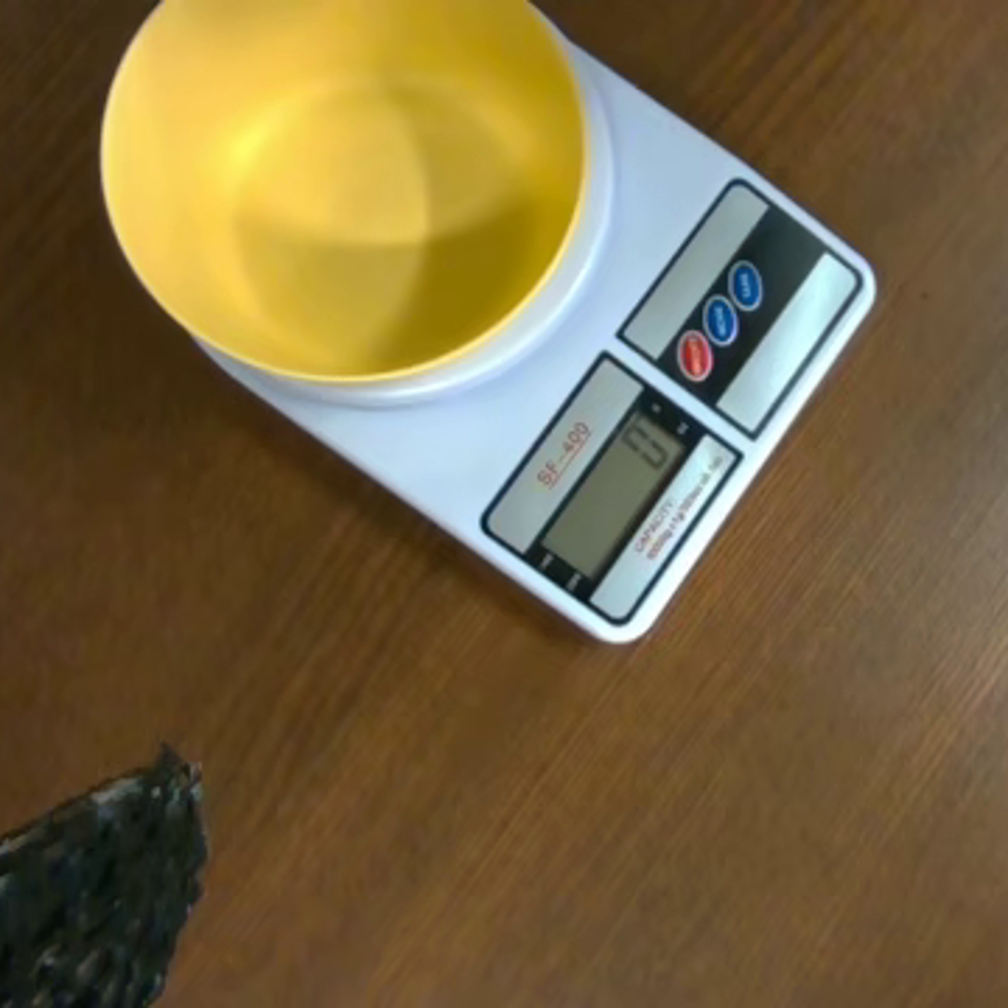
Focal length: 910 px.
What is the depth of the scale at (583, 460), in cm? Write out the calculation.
Actual span ≈ 15.2 cm
Opposite edges: (414, 509), (689, 127)
Span in pixels = √((689 - 414)² + (509 - 127)²) = 471 px
Distance = focal length · actual span / span in pixels = 910 · 15.2 / 471 = 29.4 cm
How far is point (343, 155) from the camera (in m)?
0.27
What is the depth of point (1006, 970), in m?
0.29
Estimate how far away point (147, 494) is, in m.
0.29
